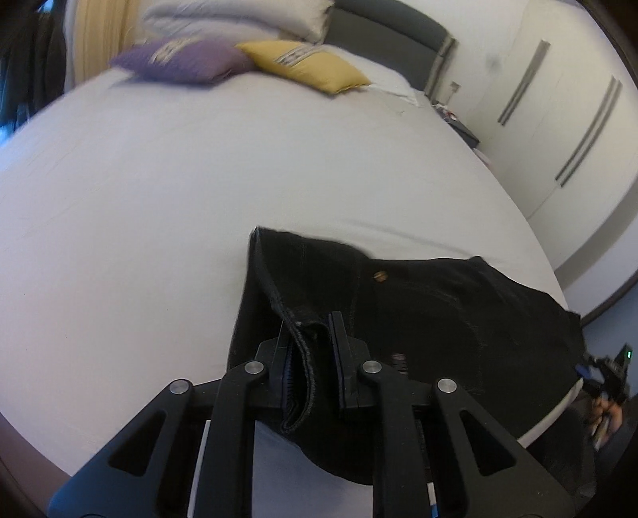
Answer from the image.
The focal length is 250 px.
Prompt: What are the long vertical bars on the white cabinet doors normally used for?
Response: They are handles for pulling the doors open.

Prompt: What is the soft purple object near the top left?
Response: A cushion

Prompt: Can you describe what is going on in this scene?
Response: A black gripper is holding part of a dark garment that lies on a bed with a white sheet. Cushions and folded white bedding sit at the far end near a grey headboard, with white cabinets to the right. Part of a hand and another dark device can be seen at the right edge.

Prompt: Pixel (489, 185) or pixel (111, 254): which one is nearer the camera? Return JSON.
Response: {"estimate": "pixel (111, 254)"}

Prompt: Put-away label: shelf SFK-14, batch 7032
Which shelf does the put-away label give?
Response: Shelf SFK-14

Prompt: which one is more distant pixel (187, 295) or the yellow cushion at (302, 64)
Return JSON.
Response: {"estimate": "yellow cushion at (302, 64)"}

